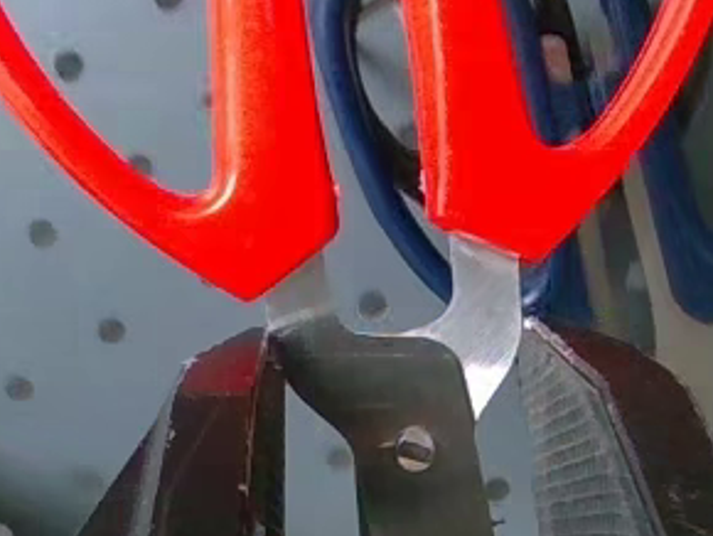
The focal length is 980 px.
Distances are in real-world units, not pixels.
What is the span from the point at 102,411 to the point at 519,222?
0.143 metres

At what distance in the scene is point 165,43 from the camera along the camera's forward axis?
200 mm

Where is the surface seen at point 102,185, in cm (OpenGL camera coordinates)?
(-2.5, 0.8, -9.5)

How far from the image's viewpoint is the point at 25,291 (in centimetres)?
21.1

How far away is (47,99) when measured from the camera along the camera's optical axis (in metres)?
0.094

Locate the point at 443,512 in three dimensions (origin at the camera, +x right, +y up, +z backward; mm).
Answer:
(9, -26, -103)

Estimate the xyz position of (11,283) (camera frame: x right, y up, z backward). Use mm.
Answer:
(-76, -3, -211)

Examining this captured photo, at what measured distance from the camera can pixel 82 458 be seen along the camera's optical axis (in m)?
0.218

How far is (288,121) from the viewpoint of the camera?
0.314 ft

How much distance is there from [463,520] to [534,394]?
15mm

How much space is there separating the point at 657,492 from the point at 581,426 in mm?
15

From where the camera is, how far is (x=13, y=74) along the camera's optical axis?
0.092 m

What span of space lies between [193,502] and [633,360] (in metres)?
0.042

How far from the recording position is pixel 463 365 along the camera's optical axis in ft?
0.332

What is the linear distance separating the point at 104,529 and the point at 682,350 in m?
0.130

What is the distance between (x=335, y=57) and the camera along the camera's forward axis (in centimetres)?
17.1

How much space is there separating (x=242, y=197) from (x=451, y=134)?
2.1 cm

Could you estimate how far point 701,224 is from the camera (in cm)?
16.9
